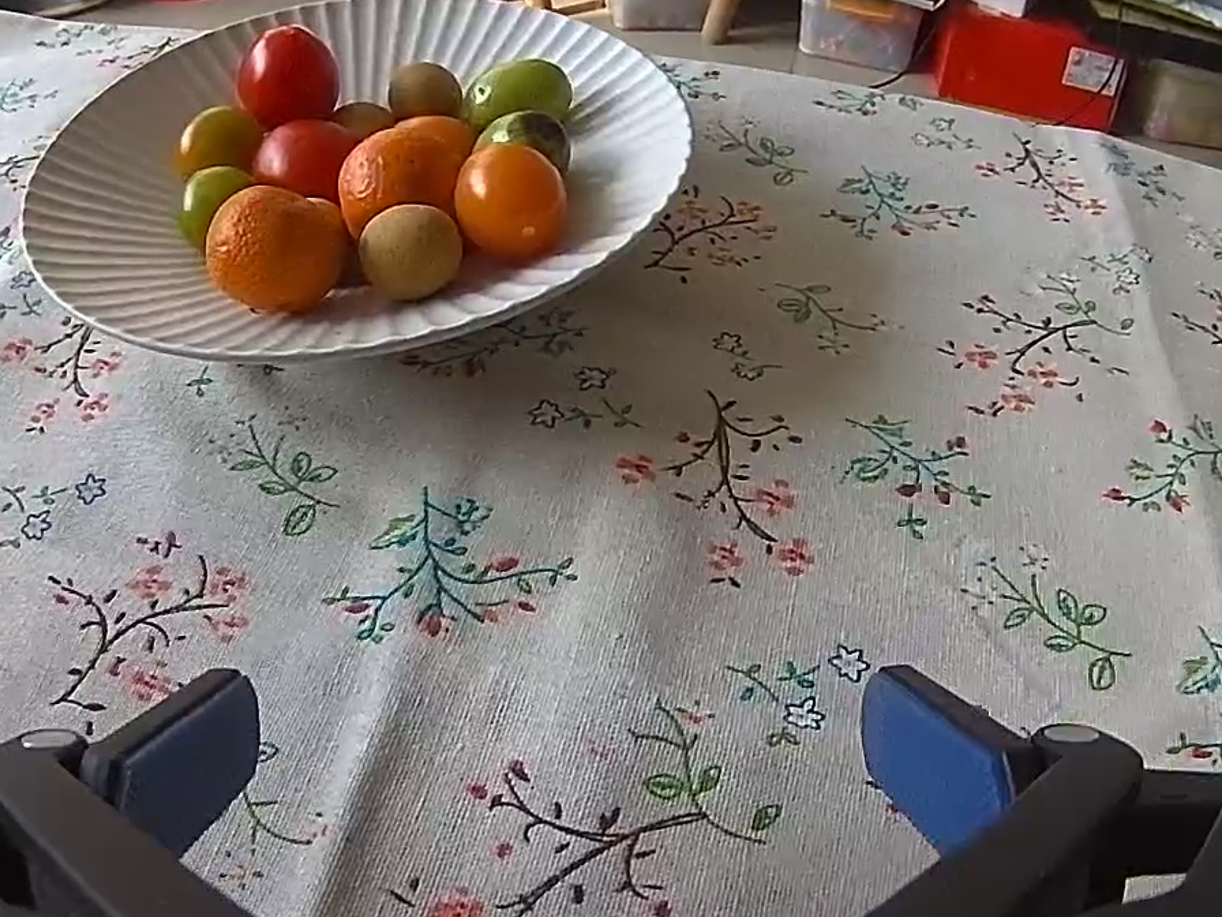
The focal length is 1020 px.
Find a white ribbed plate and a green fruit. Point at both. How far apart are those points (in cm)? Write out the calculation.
White ribbed plate: pixel (108, 251), depth ~ 27.8 cm
Green fruit: pixel (533, 85), depth ~ 31.2 cm
Difference in the image plane ~ 13.9 cm
Depth difference = 31.2 - 27.8 = 3.4 cm
Distance = sqrt(difference in the image plane**2 + depth difference**2) = sqrt(13.9**2 + 3.4**2) = 14.3 cm
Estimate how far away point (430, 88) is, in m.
0.327
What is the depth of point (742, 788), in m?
0.196
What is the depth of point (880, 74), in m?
1.129
